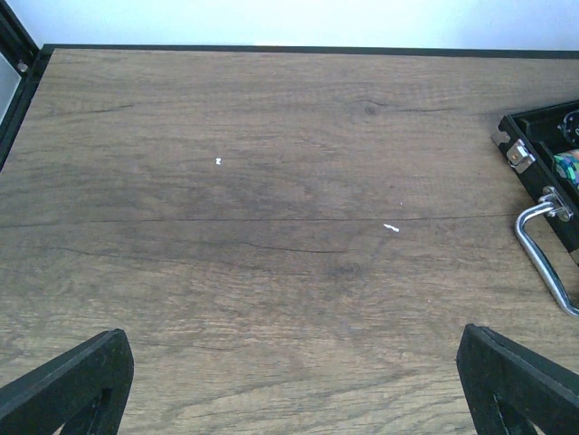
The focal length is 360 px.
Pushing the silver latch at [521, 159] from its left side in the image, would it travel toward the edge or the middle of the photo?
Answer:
The edge.
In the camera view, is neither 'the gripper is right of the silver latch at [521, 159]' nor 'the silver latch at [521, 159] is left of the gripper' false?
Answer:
No.
